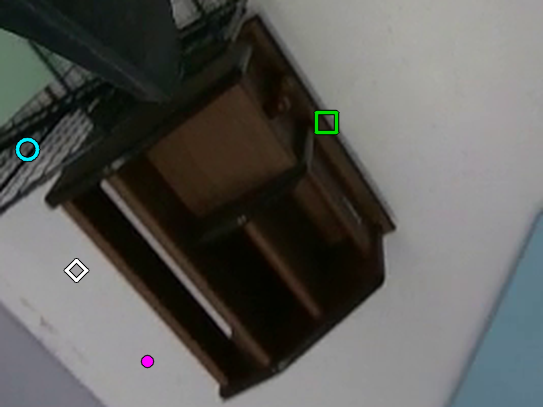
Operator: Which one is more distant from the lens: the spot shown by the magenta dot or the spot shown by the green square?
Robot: the spot shown by the magenta dot
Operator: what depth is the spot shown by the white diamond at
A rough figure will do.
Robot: approximately 27 in
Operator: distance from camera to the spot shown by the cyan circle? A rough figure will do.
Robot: approximately 22 in
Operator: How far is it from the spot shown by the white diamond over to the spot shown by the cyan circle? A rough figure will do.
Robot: approximately 6 in
